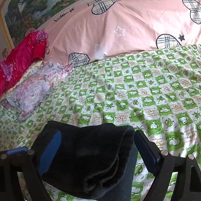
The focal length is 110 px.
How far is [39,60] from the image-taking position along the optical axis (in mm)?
670

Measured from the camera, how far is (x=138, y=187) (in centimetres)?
12.8

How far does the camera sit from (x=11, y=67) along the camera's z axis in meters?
0.478

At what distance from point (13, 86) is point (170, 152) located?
78.3 cm

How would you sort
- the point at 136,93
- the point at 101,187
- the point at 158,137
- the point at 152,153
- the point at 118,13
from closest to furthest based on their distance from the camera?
the point at 152,153, the point at 101,187, the point at 158,137, the point at 136,93, the point at 118,13

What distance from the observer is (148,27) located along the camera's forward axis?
1.327 feet

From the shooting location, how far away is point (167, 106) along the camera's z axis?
0.804 feet

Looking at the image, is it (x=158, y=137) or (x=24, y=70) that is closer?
(x=158, y=137)

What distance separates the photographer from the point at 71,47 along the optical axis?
0.576m

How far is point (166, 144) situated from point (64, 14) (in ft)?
2.874

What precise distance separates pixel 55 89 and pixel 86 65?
24.1 cm

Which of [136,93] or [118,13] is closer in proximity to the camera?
[136,93]

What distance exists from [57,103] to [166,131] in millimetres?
419

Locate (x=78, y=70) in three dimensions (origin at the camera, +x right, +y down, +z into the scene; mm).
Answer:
(-134, -186, 619)

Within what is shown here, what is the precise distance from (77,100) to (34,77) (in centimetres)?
37.7

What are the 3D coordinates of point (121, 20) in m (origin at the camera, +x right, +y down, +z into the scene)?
(0.113, -0.413, 0.418)

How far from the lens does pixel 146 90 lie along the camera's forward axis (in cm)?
32.7

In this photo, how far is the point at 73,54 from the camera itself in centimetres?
60.2

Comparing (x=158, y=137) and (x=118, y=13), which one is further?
(x=118, y=13)

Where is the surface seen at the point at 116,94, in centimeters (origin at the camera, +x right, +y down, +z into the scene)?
(5.5, -2.2, 35.8)

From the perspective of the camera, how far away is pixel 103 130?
0.146 meters

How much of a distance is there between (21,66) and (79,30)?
433mm

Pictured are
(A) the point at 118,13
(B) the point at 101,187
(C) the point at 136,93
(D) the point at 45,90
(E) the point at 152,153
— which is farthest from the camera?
(D) the point at 45,90
